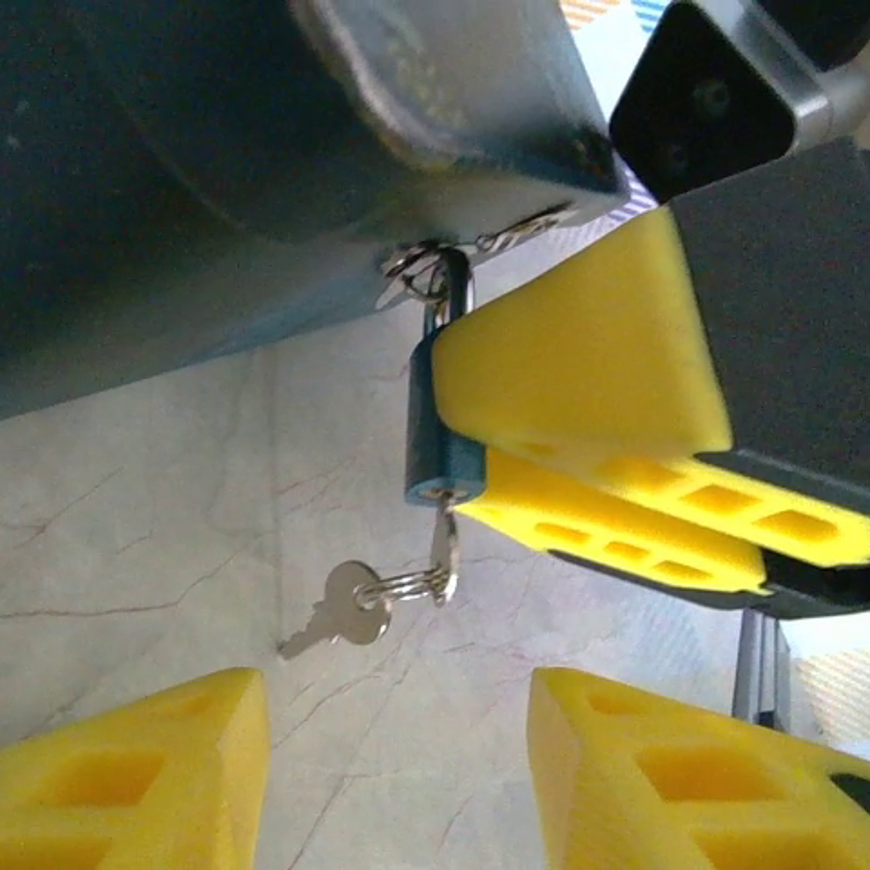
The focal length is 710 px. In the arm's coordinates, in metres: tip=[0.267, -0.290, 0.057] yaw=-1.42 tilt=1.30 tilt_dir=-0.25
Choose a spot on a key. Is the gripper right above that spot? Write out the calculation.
Key: at (323, 626)
Where the gripper would land: (188, 750)
Gap right in the image ≈ 0.024 m
Gap up in the image ≈ 0.027 m
Image right, in the arm's axes = (cos(yaw), sin(yaw)) = (cos(-1.42), sin(-1.42)) = (0.150, -0.989)
Image up, in the arm's axes = (-sin(yaw), cos(yaw)) = (0.989, 0.150)
Move = gap right · image right + gap up · image up = 0.024 · (0.150, -0.989) + 0.027 · (0.989, 0.150) = (0.030, -0.020) m
Goal = tip + move = (0.267, -0.290) + (0.030, -0.020) = (0.297, -0.310) m
Length of the move = √(0.030² + (-0.020)²) = 0.036 m
Lined up (within 0.02 m)? 0.036 ≥ 0.02, so no
